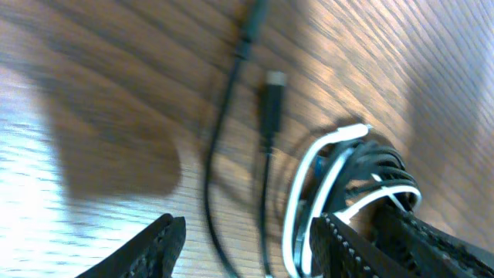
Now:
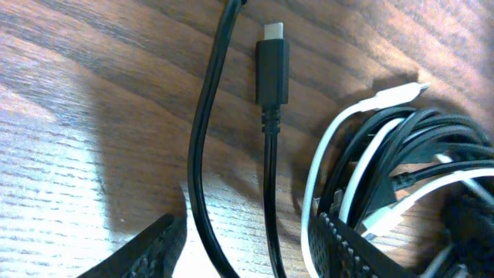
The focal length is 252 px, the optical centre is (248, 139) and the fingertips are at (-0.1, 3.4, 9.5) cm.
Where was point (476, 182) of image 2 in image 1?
[396, 195]
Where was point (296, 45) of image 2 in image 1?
[289, 89]
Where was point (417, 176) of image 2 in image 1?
[360, 190]
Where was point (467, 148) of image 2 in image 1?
[391, 171]
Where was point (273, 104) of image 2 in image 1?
[270, 132]
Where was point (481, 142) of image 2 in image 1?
[399, 166]
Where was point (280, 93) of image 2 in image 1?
[276, 124]
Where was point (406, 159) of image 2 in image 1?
[355, 177]
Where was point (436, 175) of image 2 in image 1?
[371, 189]
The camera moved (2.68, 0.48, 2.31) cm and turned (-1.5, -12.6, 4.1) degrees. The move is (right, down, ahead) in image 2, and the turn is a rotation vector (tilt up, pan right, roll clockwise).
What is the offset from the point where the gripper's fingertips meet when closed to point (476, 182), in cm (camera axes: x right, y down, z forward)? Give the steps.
Same point in image 1: (396, 195)
Lens distortion: small, but there's too little parallax to triangulate reliably
Depth ~ 12.1 cm
Right of the camera ~ 11.1 cm
Down from the camera ~ 2.1 cm
From the fingertips = (right, down, depth) - fingertips = (11.1, 2.1, 12.1) - (-0.1, 3.4, 9.5) = (11.2, -1.3, 2.6) cm
Is that point where the fingertips would close? no
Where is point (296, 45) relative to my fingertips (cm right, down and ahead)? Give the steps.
Same point in image 1: (289, 89)
Lens distortion: small
Corrected for the turn = (289, 89) rotated by (1.5, 12.6, -4.1) degrees = (345, 74)
Shift in x = 345 - 296 = 49 px
Pixels from centre = 345 - 248 = 97 px
Depth = (focal length * move right - pixels from centre * move ahead) / shift = (252 * 2.68 - 97 * 2.31) / 49 = (675.36 - 224.07) / 49 = 451.29 / 49 = 9.2 cm
Right of the camera = (x - centre x) * depth / focal length = (296 - 248) * 9.2 / 252 = 1.8 cm
Down from the camera = (y - centre y) * depth / focal length = (45 - 139) * 9.2 / 252 = -3.4 cm
From the fingertips = (right, down, depth) - fingertips = (1.8, -3.4, 9.2) - (-0.1, 3.4, 9.5) = (1.9, -6.8, -0.3) cm
Is that point where the fingertips would close? no
